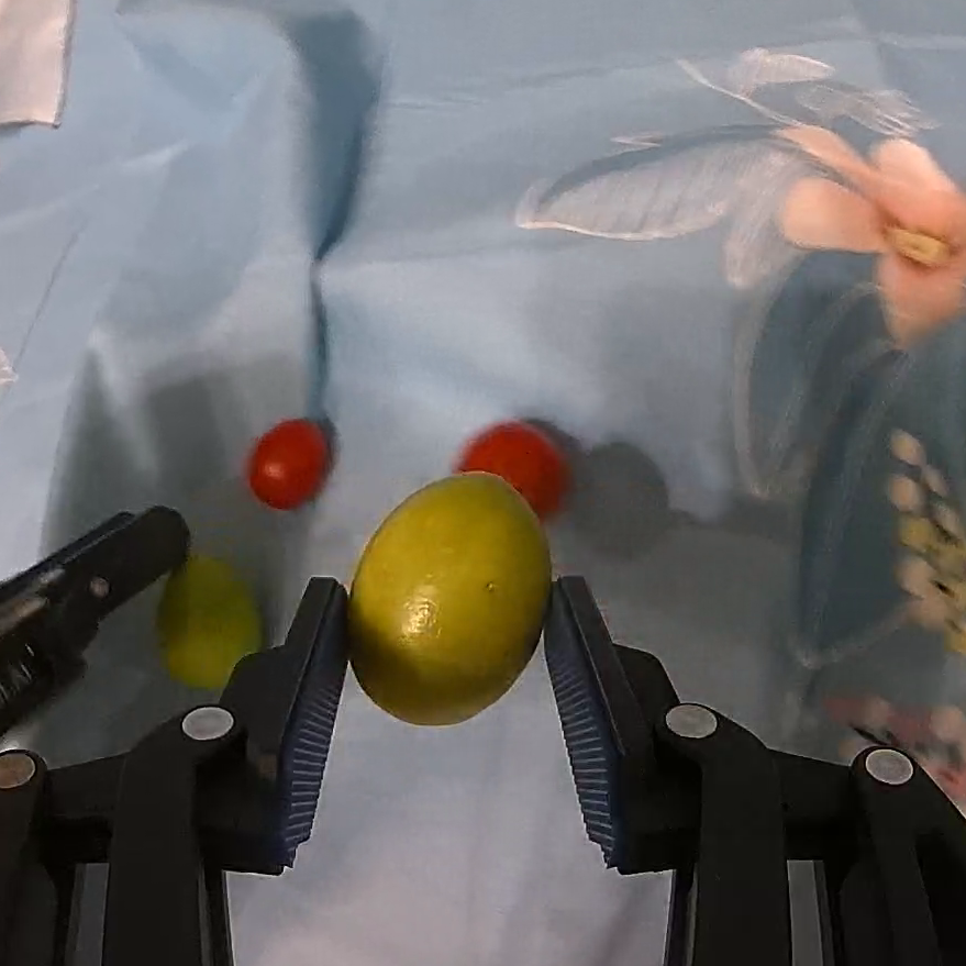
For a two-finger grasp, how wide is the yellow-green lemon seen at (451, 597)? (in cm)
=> 3.5cm
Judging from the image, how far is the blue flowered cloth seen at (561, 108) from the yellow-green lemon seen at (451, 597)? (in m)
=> 0.221m
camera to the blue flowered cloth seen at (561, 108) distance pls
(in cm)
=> 25.7cm
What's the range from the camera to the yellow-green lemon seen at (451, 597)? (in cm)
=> 10.9cm
